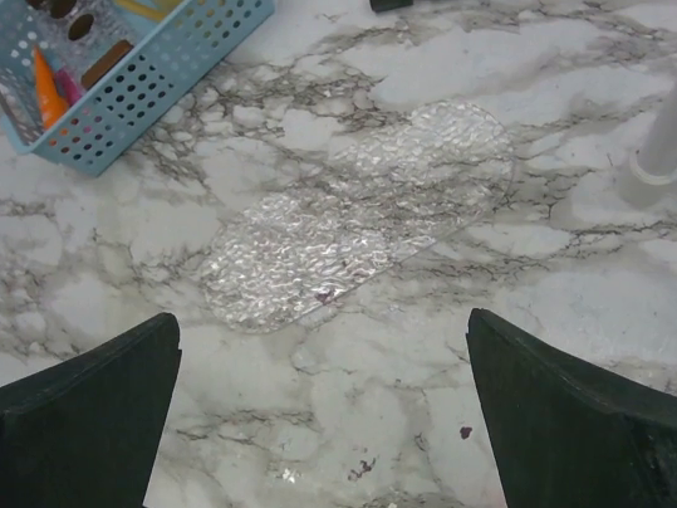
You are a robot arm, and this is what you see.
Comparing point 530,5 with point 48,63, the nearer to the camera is point 530,5.
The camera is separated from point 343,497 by 37 centimeters.
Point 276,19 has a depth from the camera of 51 centimeters.
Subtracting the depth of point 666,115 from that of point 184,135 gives 25 centimeters.
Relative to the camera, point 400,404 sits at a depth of 37 centimeters.
